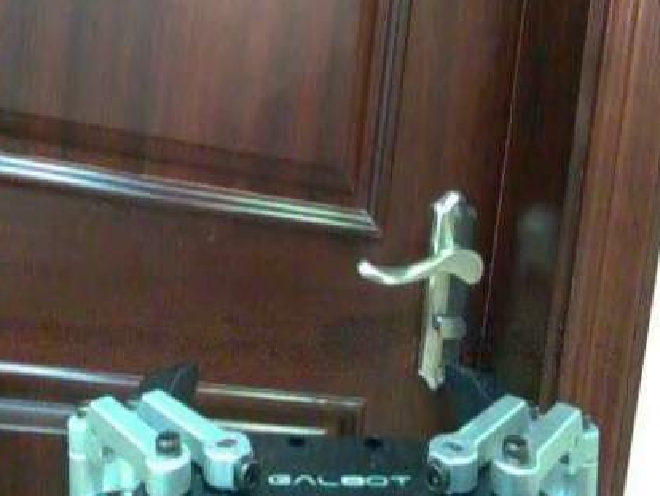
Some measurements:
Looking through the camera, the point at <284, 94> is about 18.2 in away.
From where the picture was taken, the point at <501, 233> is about 19.7 in away.
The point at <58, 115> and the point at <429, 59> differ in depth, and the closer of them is the point at <58, 115>.
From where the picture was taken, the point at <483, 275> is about 20.0 in away.
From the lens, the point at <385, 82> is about 18.9 in away.
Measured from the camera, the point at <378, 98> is 18.9 in away.
